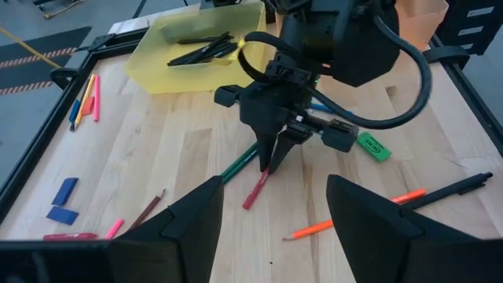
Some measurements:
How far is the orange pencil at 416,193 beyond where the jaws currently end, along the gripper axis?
The forward distance from the fingertips along the approach axis to the orange pencil at 416,193 is 157 millimeters.
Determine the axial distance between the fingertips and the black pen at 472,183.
The black pen at 472,183 lies ahead of the gripper tips, along the gripper axis, by 154 millimeters.
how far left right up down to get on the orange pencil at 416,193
Aligning the claw with the orange pencil at 416,193 in the end effector's frame takes 177 millimeters to the right and 96 millimeters down.
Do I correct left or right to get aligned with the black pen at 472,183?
Compared with the jaws, the black pen at 472,183 is off to the right.
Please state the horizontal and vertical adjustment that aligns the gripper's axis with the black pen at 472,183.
To center the black pen at 472,183 on the tool axis, the gripper moves 235 millimeters to the right and 82 millimeters down.
